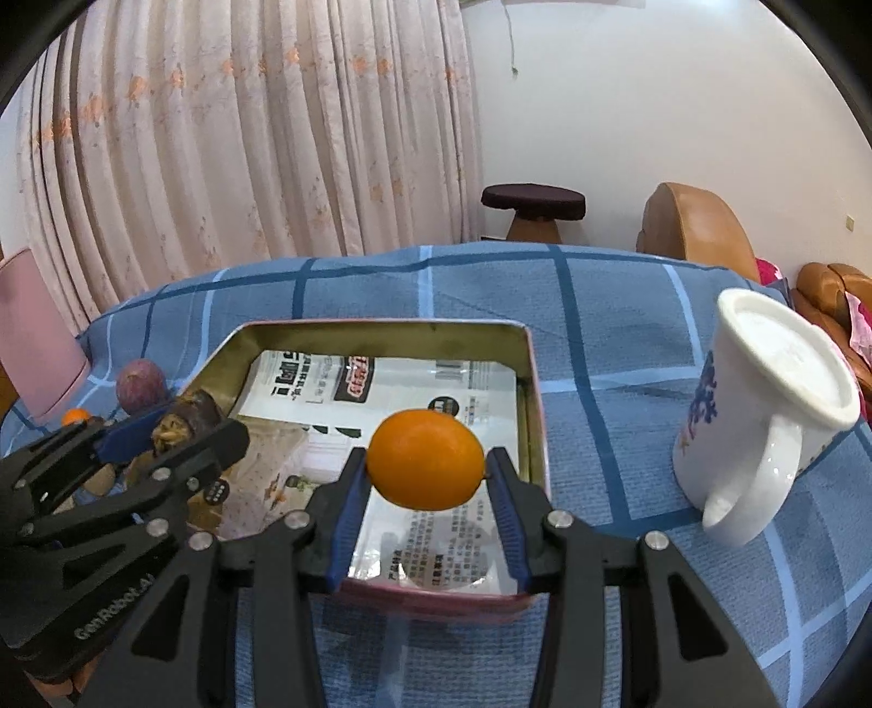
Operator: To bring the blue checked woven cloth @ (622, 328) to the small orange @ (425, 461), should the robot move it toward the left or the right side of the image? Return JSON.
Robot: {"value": "left"}
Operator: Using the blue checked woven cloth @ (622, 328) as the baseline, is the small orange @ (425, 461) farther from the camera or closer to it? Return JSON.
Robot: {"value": "closer"}
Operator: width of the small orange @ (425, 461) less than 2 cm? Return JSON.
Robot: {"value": false}
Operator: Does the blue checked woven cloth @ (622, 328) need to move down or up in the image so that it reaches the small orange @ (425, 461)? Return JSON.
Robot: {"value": "down"}
